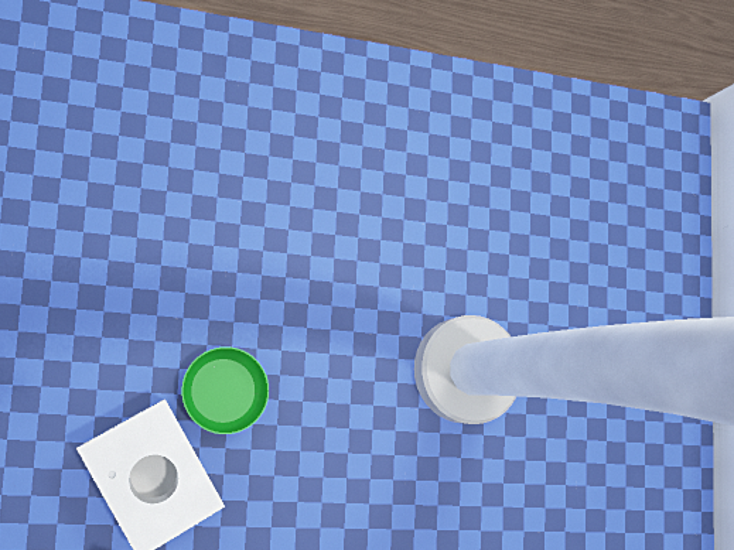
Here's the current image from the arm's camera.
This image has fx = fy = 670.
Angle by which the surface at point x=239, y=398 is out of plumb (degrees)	90
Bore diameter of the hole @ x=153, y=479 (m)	0.033
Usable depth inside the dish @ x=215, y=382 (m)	0.018
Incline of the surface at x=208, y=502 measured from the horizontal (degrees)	0
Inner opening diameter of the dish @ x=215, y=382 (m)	0.063
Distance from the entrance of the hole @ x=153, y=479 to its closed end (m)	0.031
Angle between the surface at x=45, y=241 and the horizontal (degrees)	0
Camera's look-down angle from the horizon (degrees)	69
